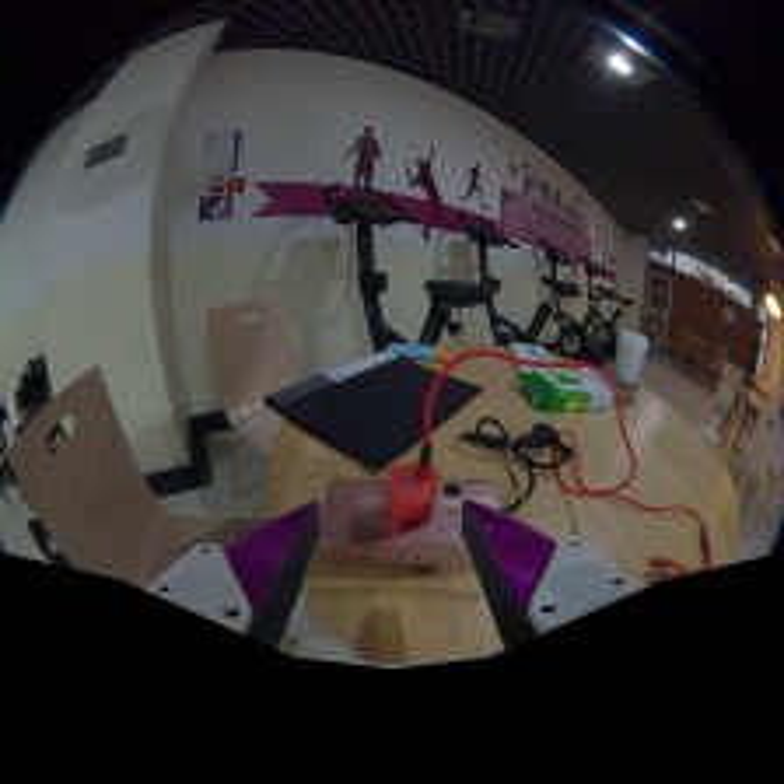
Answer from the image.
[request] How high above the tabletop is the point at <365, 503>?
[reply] 0.031 m.
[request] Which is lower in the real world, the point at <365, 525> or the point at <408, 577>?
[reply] The point at <408, 577>.
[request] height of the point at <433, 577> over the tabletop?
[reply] 0.000 m.
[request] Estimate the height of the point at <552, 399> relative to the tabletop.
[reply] 0.022 m.
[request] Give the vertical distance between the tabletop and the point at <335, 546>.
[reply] 0.027 m.
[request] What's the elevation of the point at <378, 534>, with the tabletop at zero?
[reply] 0.032 m.
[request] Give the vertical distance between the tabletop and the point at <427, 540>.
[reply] 0.031 m.
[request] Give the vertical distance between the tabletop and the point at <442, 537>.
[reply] 0.032 m.
